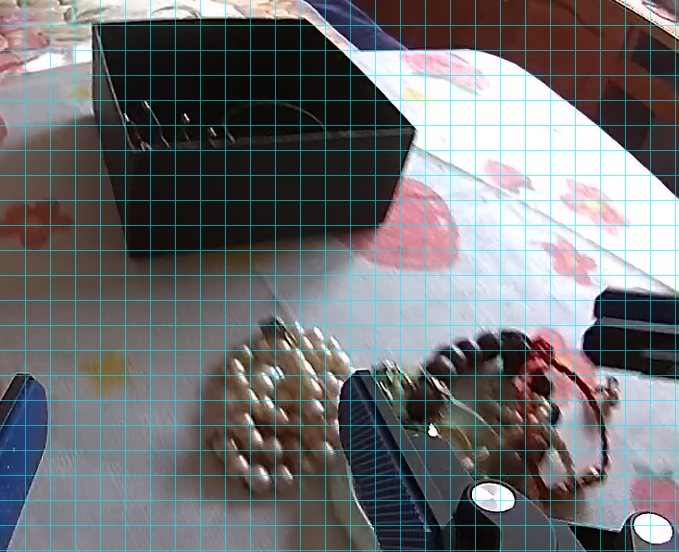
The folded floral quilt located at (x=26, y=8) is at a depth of ninety-eight centimetres.
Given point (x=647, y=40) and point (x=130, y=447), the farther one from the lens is point (x=647, y=40).
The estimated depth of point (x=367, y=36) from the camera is one hundred seventeen centimetres.
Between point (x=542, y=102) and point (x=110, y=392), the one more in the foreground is point (x=110, y=392).
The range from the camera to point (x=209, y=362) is twenty-one centimetres.
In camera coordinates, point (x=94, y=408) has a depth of eighteen centimetres.
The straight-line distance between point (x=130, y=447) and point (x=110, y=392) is two centimetres.
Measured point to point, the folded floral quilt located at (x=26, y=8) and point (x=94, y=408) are one hundred fourteen centimetres apart.
